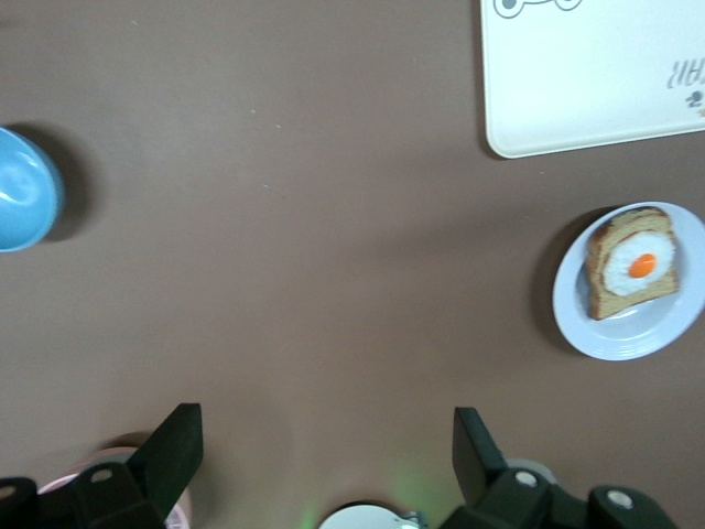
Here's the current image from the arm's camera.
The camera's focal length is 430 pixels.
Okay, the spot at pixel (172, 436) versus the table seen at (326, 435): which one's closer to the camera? The spot at pixel (172, 436) is nearer the lens.
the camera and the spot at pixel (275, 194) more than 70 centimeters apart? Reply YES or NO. NO
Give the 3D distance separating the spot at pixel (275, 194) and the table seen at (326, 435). The distance is about 35.5 centimeters.
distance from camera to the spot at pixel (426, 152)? That's 51.7 centimeters.
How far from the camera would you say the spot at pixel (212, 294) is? The depth is 54.7 centimeters.
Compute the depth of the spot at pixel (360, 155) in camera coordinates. It's 51.2 centimeters away.
